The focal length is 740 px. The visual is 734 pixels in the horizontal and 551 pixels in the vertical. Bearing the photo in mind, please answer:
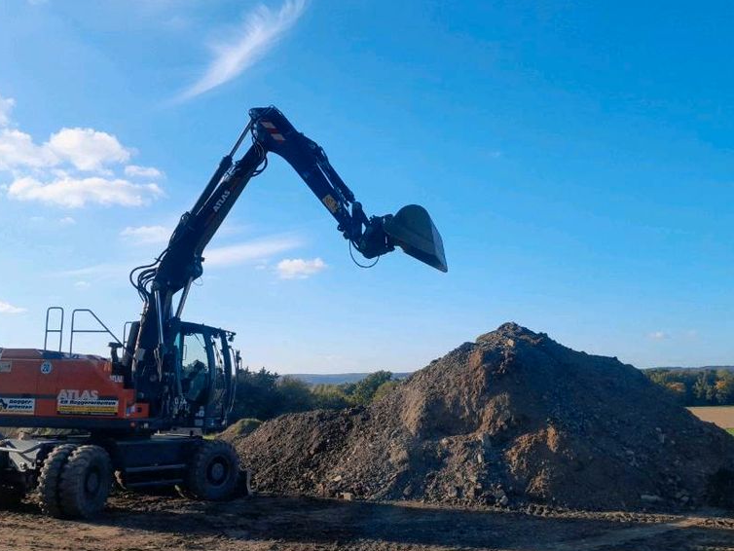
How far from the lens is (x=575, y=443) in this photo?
14.8 m

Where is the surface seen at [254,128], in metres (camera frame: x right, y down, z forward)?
(-2.17, -2.84, 14.44)

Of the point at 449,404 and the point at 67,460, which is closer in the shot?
the point at 67,460

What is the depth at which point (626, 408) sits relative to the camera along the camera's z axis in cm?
1692

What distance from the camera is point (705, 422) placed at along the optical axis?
17.5 meters

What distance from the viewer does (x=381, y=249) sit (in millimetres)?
14183

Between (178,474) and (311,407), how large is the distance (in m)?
20.4

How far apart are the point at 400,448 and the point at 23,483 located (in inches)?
283

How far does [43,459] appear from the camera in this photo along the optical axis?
12.2 meters

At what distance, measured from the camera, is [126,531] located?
11115mm

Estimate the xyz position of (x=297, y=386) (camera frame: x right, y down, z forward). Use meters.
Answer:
(-3.50, 5.61, 37.11)

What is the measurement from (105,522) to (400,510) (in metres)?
4.95

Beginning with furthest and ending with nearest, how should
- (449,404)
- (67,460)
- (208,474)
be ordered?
(449,404) > (208,474) > (67,460)

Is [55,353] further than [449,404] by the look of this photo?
No

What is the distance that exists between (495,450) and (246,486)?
512 cm

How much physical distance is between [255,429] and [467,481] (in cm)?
817

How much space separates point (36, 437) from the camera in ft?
44.2

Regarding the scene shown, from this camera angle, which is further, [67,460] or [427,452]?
[427,452]

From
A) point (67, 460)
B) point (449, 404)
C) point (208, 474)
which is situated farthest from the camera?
point (449, 404)

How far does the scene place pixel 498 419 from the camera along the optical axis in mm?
15658

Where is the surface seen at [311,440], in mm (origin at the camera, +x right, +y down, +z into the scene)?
(-1301, 3839, 17101)

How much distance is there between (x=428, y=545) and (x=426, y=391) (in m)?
7.11

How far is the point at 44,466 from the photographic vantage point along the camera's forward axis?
11.8 m
